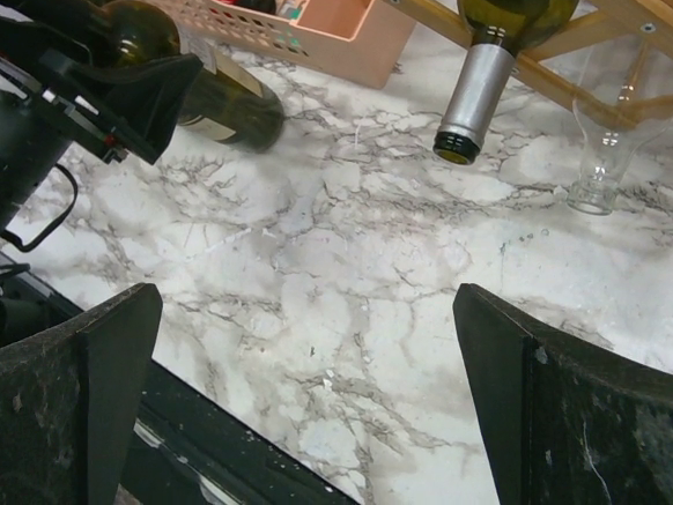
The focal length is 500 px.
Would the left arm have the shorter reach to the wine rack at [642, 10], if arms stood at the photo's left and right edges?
no

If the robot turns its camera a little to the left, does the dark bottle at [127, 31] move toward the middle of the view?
yes

